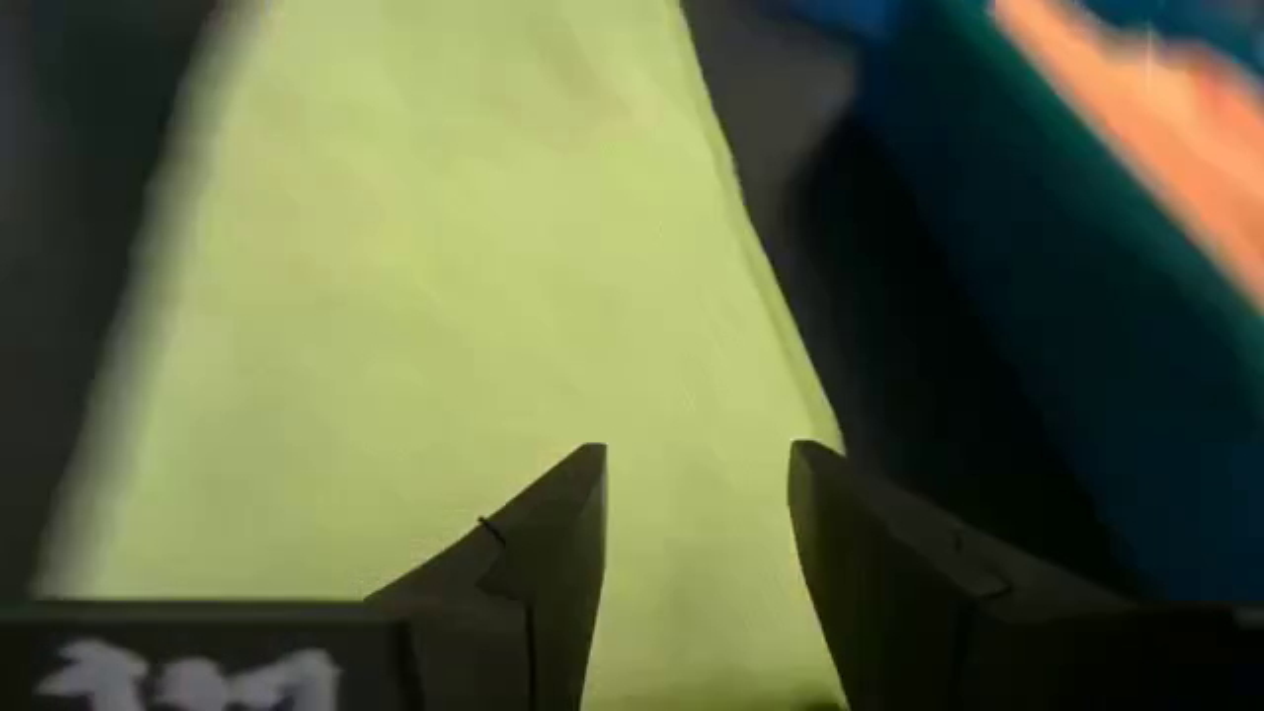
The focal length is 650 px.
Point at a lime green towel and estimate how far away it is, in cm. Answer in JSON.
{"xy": [459, 289], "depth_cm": 16.4}
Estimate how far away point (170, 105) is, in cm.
16.9
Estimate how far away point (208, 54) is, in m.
0.184
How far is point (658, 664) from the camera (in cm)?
12.9
